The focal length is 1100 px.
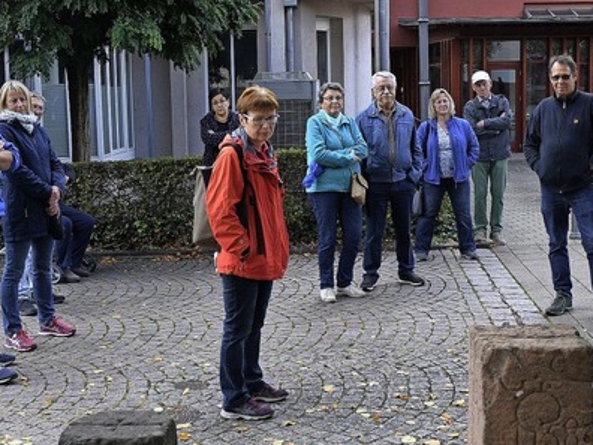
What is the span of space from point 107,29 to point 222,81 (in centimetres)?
888

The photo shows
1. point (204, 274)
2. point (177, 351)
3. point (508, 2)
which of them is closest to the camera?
point (177, 351)

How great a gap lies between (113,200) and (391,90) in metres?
3.97

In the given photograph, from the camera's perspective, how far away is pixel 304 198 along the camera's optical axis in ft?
41.9

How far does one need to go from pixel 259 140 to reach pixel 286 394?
159 cm

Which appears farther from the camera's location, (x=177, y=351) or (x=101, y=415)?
(x=177, y=351)

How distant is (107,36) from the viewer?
44.6ft

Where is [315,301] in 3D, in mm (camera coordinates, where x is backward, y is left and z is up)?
(-9803, -168, -709)

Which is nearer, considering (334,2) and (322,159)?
(322,159)

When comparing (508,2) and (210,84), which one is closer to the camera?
(210,84)

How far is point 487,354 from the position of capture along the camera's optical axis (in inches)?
144

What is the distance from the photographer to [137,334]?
8634mm

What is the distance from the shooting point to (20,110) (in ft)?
28.7

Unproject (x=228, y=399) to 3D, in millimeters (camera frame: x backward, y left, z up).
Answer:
(-6320, 391, -1016)

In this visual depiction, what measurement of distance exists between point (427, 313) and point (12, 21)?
6445 millimetres

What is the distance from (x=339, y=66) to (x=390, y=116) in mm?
13640

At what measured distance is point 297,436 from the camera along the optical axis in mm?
5950

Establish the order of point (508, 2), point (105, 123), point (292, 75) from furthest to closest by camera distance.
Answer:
1. point (508, 2)
2. point (105, 123)
3. point (292, 75)

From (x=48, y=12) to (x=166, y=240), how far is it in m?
2.98

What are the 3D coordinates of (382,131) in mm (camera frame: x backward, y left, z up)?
(-10313, -809, 858)

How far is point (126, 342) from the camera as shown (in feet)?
27.5

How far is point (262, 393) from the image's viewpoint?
6.64 meters

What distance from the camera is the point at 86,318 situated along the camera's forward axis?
934 cm
